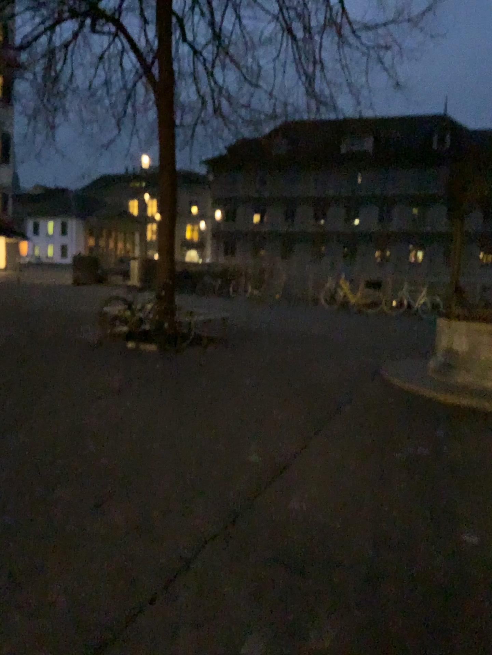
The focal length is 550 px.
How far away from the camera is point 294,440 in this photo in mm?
4203

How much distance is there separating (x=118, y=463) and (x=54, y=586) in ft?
4.24

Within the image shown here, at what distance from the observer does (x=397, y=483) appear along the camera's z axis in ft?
11.3

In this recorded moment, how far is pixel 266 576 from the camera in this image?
7.63ft

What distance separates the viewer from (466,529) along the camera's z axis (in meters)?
2.89

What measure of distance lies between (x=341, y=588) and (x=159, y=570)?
0.76 metres

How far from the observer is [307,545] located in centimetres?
260

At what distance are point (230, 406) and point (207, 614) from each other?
290cm

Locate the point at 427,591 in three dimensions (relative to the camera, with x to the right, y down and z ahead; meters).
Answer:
(0.76, 1.13, 2.31)

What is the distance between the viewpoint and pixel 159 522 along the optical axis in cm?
272

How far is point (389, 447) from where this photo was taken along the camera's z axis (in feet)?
13.6

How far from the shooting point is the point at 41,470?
127 inches

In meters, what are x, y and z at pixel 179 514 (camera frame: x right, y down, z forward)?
(-0.34, 1.00, 2.82)

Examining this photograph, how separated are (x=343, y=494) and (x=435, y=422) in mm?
2077

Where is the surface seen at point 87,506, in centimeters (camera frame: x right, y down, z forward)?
(-81, 96, 282)

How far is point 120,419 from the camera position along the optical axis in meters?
4.30
